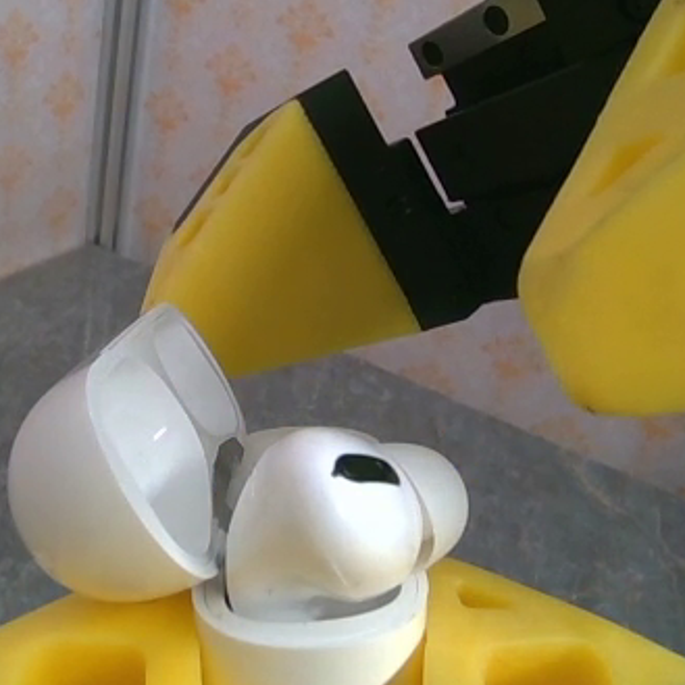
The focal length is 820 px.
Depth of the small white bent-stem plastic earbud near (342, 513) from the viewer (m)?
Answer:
about 0.064 meters
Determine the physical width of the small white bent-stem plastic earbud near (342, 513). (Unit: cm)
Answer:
about 1.5 centimeters
